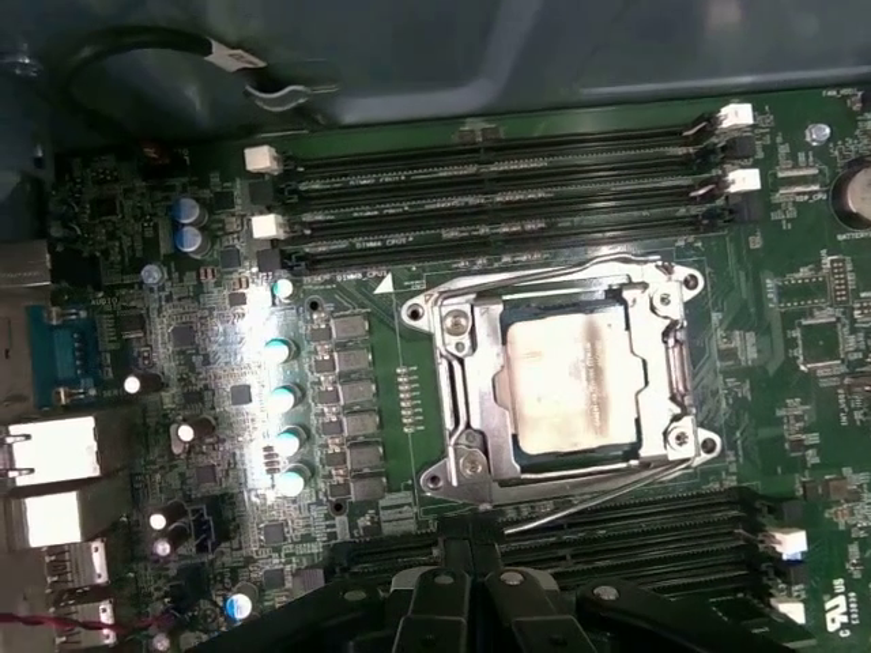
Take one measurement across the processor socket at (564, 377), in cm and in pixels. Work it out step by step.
True size ≈ 8.4 cm
Endpoints: (440, 392), (688, 364)
Size in pixels = √((688 - 440)² + (392 - 364)²) = 250 px
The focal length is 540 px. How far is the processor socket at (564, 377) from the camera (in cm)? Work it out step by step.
Distance from the camera = focal length · true size / size in pixels = 540 · 8.4 / 250 = 18.1 cm
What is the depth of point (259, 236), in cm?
15.9
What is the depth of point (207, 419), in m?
0.174
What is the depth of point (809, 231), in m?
0.188
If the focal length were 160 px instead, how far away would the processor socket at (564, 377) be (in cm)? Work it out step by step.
Distance from the camera = focal length · true size / size in pixels = 160 · 8.4 / 250 = 5.4 cm
